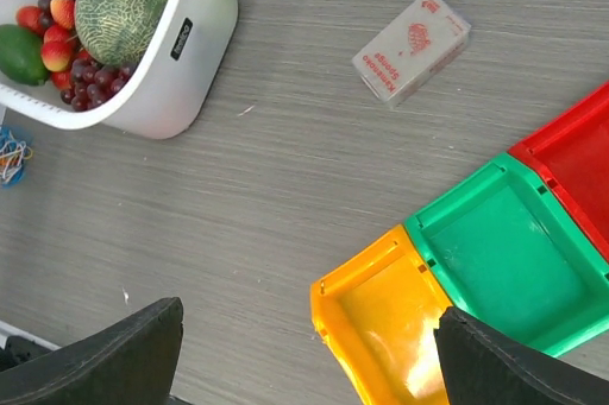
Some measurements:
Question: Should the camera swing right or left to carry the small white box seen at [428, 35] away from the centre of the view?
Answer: Left.

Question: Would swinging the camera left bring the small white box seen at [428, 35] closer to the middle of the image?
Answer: No.

